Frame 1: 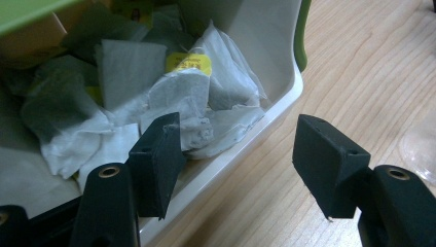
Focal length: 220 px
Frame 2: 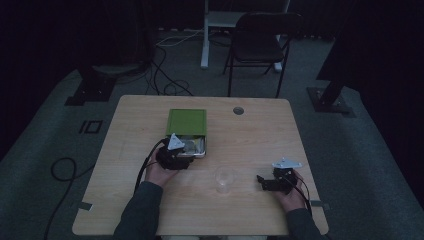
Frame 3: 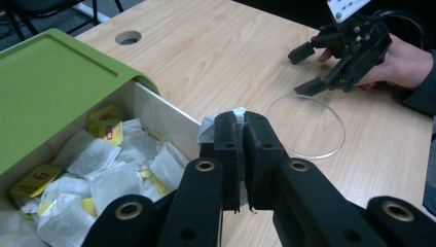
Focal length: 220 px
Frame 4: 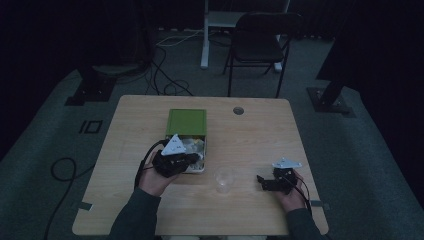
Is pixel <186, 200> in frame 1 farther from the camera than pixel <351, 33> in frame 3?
No

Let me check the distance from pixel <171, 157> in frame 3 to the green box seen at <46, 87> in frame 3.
11.6 centimeters

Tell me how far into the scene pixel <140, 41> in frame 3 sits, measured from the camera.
42.7 centimeters

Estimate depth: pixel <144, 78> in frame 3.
18.2 centimeters

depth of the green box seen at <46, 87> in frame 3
17.7 centimeters

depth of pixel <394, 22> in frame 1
25.3 centimeters

